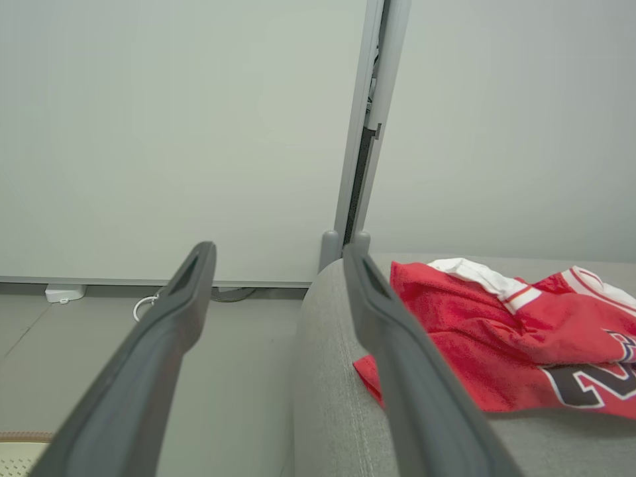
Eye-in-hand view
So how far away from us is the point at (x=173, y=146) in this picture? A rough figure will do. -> About 645 mm
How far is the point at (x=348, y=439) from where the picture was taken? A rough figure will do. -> About 288 mm
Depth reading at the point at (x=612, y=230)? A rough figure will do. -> About 895 mm
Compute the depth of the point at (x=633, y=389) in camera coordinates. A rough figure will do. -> About 242 mm
